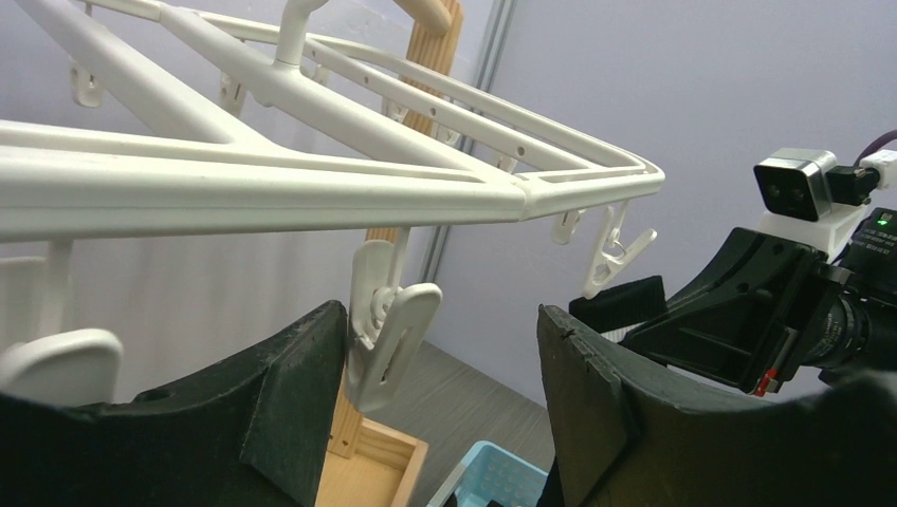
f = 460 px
Question: In this image, how far are the gripper's fingertips from the white clip at pixel column 390, row 311? Measure in inches.
Answer: 1.0

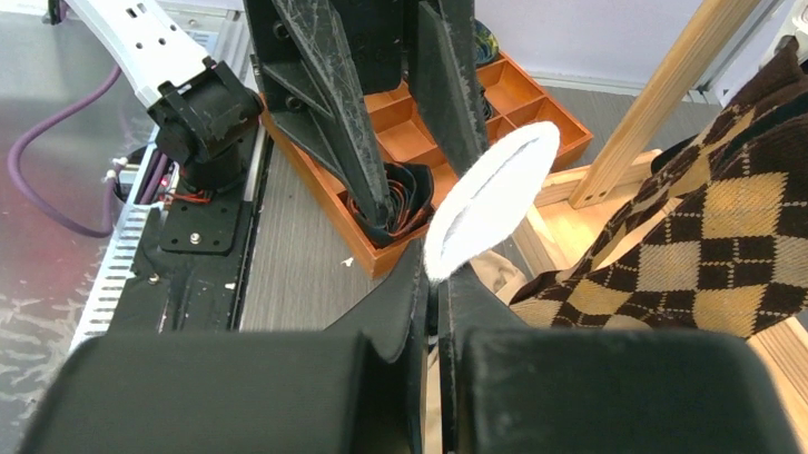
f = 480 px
Question: In this image, how far are the gripper's fingertips from the argyle sock at pixel column 792, row 232? Measure in inches.
Answer: 6.5

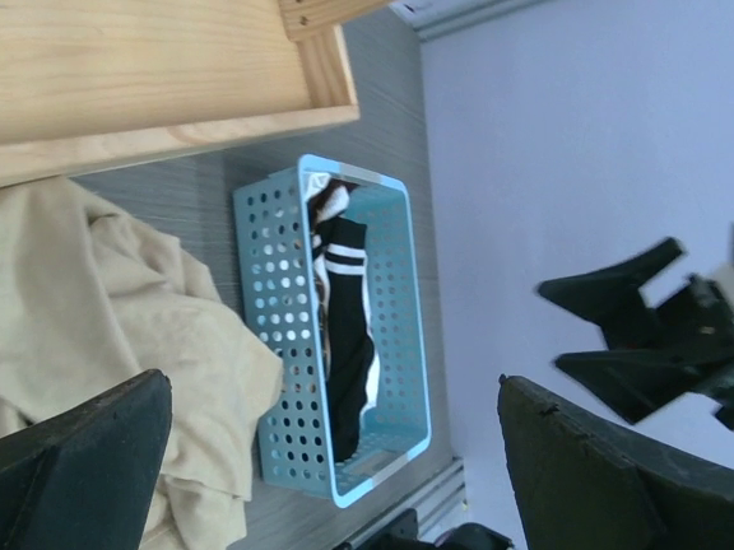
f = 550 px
Question: In this image, how far are the gripper's fingertips from the basket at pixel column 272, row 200? Measure in inches.
Answer: 13.0

